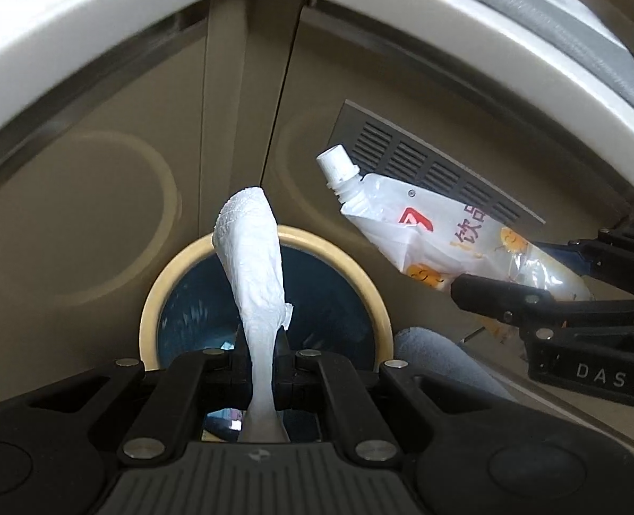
point column 11, row 52 vs point column 400, row 155, which is further away
point column 400, row 155
point column 116, row 200 vs point column 524, row 213, which is further away
point column 524, row 213
point column 593, row 344 vs point column 497, row 153, which is further away
point column 497, row 153
